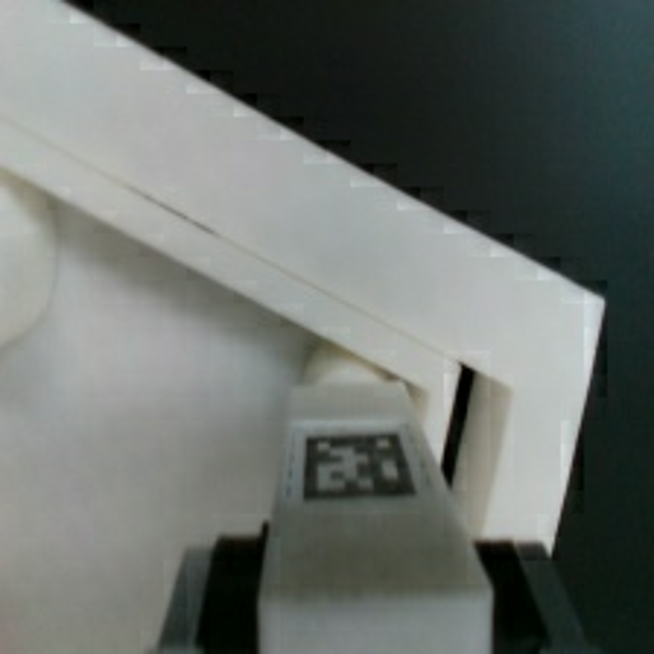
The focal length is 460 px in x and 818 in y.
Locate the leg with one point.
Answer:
[357,468]

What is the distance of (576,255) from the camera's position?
5.85 inches

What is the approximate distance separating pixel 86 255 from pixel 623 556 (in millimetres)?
188

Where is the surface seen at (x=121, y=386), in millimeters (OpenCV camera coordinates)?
(-69, 12, 152)

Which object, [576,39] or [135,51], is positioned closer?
[135,51]

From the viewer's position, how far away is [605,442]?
15.6cm

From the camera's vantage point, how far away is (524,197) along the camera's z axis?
14.6cm

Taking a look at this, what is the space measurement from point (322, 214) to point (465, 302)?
1.56 inches

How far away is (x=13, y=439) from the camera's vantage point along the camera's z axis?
154 mm

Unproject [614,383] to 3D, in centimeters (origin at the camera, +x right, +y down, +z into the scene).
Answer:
(9.4, 1.2, 15.3)

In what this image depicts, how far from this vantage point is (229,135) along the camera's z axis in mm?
116

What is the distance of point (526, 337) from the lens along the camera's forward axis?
122 mm

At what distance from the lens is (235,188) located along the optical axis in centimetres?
11.8

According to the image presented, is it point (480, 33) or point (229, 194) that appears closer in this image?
point (229, 194)

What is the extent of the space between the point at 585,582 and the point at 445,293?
9.0 centimetres

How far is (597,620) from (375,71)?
13.2cm

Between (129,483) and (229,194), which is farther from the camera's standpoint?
(129,483)

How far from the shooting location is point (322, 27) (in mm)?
141
